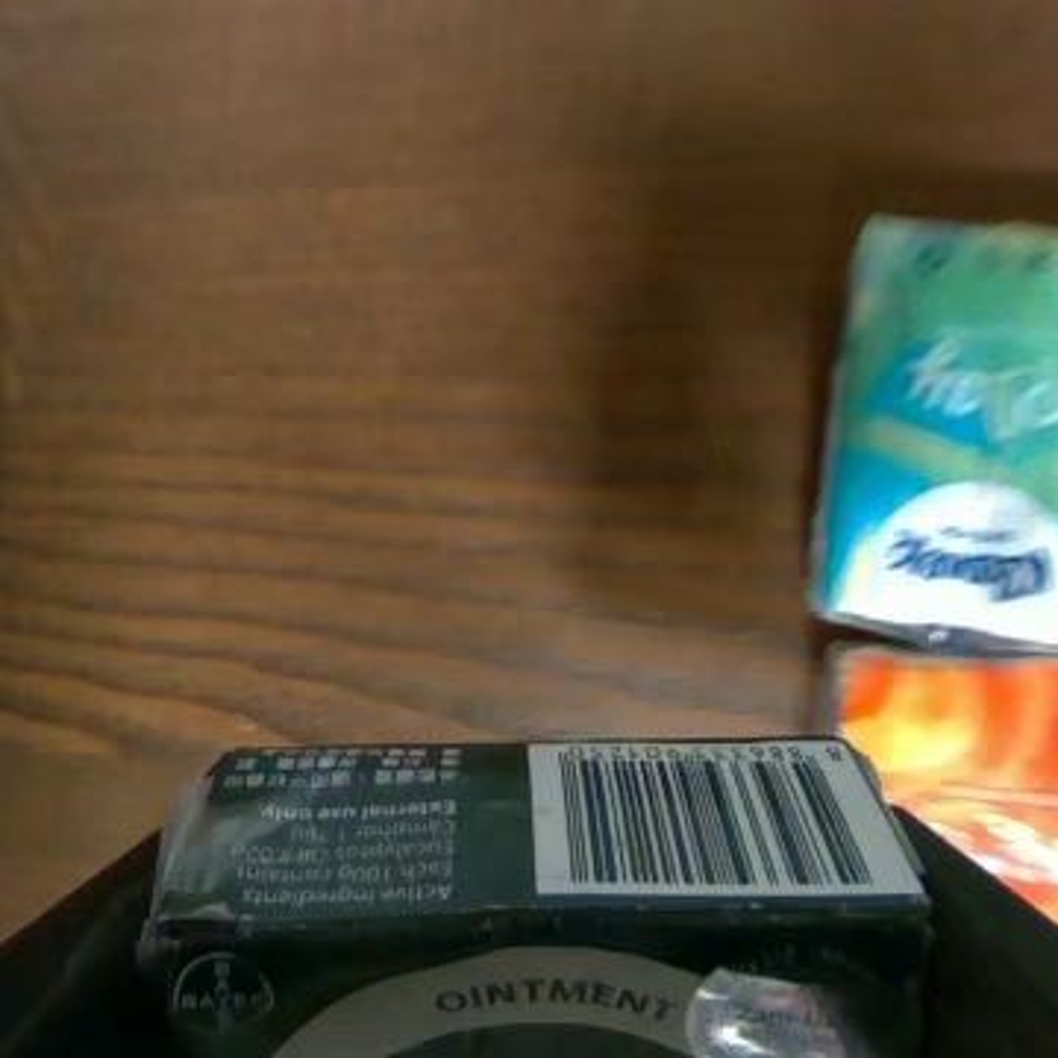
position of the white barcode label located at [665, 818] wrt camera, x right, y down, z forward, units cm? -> (1.1, 2.2, 7.3)
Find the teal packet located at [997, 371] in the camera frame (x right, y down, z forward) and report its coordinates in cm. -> (8.2, -2.8, 16.5)
